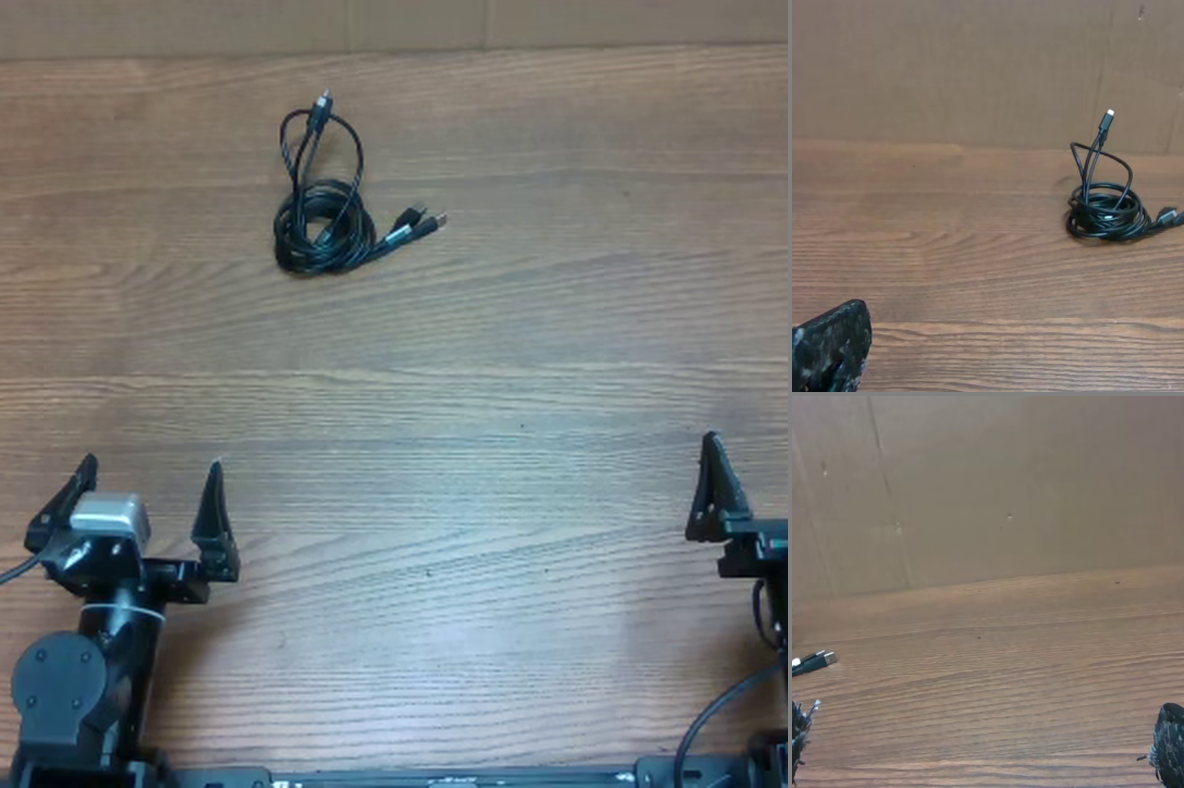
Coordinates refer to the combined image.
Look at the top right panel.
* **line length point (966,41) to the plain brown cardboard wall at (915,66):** 3.4 inches
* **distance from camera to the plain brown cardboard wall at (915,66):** 22.3 inches
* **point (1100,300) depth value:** 12.3 inches
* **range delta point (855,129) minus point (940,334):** 13.0 inches
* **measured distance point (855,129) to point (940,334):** 17.1 inches
